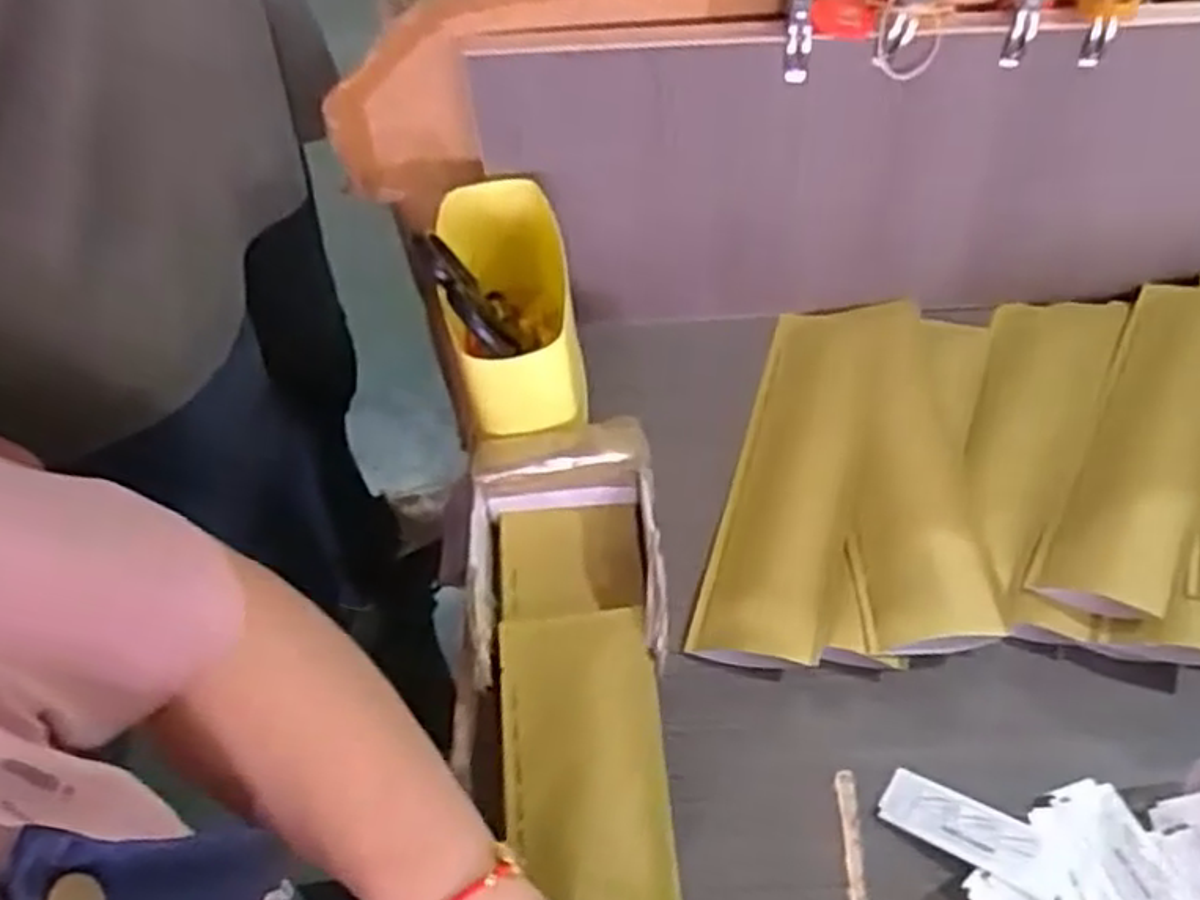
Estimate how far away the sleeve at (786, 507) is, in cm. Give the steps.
Endpoints: (846, 311), (749, 667)
True span ~ 23.2 cm
Span in pixels = sqrt((846 - 749)**2 + (667 - 311)**2) = 369 px
Focal length ~ 960 px
Depth = focal length * true span / span in pixels = 960 * 23.2 / 369 = 60.4 cm
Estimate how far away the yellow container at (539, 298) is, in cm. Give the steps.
Endpoints: (488, 180), (529, 435)
True span ~ 15.7 cm
Span in pixels = sqrt((529 - 488)**2 + (435 - 180)**2) = 258 px
Depth = focal length * true span / span in pixels = 960 * 15.7 / 258 = 58.4 cm
